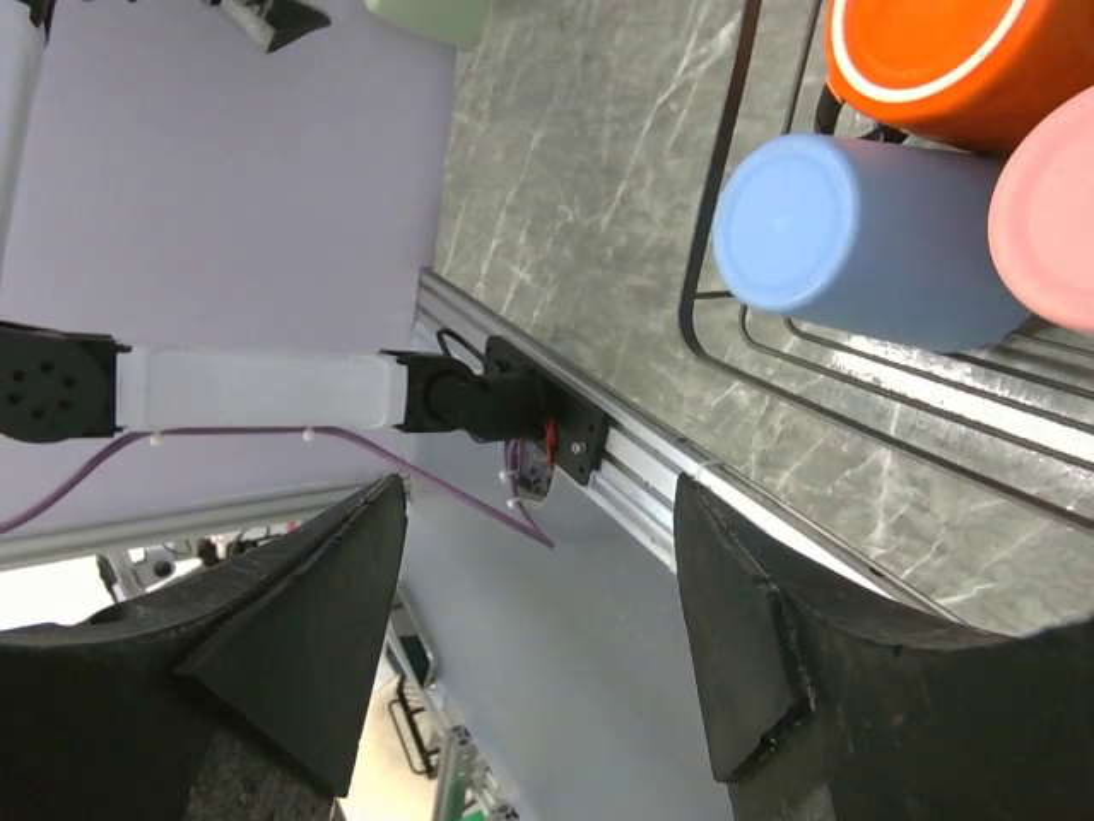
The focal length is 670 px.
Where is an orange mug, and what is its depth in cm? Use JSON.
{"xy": [959, 72], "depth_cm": 22.0}
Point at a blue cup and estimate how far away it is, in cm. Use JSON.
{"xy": [848, 235], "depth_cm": 21.0}
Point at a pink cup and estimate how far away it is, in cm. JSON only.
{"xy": [1043, 200], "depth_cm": 16.6}
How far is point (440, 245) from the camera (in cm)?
79.7
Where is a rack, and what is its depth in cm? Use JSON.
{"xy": [1016, 406], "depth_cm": 31.2}
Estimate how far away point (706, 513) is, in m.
0.12
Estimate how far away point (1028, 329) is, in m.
0.30
